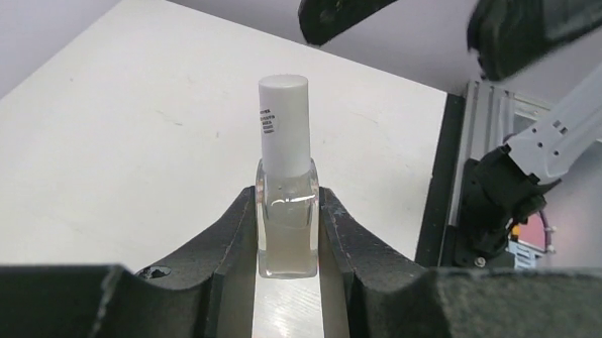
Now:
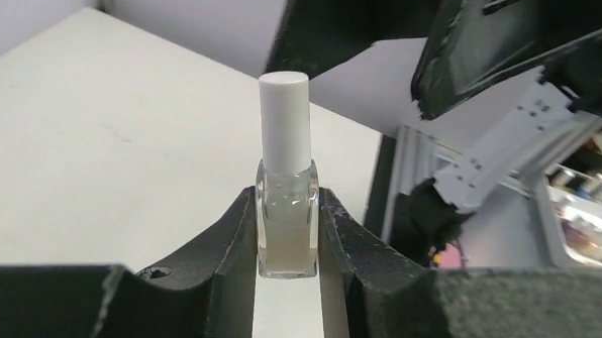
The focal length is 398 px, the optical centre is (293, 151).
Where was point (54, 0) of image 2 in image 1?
out of view
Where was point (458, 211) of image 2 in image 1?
[539, 182]
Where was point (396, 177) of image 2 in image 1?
[465, 141]
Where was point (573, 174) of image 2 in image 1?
out of view
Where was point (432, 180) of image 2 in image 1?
[507, 147]
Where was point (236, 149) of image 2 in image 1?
hidden
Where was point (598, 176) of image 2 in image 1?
out of view
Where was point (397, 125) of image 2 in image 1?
[467, 81]
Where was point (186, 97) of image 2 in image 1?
[233, 73]
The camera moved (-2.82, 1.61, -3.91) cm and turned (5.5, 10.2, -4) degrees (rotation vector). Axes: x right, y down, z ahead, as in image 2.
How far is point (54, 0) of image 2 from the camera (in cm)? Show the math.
In image 1: out of view, so can't triangulate
Depth by eye ≈ 76.4 cm
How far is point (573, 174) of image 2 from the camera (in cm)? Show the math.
In image 1: out of view, so can't triangulate
Depth by eye ≈ 81.6 cm
